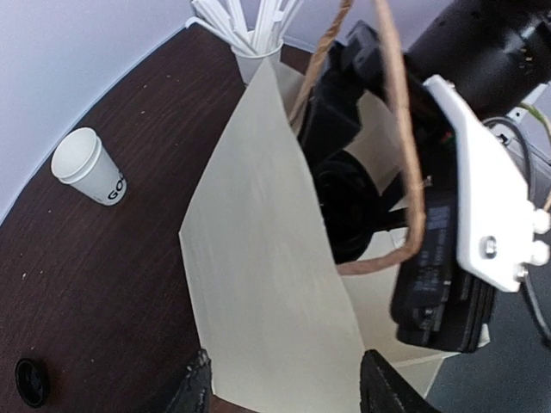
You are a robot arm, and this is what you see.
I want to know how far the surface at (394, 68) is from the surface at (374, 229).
0.115 meters.
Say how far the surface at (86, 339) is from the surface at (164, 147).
0.359 meters.
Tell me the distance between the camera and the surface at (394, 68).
0.086 meters.
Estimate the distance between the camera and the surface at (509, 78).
0.084 meters.
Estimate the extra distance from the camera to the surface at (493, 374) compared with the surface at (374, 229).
0.131 meters.
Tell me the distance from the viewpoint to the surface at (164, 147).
0.489 meters.
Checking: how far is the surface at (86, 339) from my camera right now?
0.357 meters.
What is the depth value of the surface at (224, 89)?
0.541 meters.
